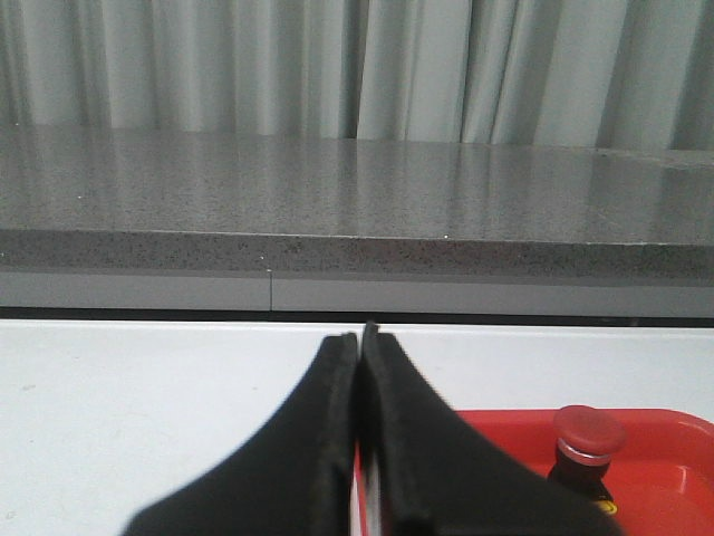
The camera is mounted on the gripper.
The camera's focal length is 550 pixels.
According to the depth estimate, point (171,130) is 111.9 cm from the camera.
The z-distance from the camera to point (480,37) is 105.9 cm.
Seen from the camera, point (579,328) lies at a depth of 58.9 cm.
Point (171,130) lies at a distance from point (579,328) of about 87.5 cm.
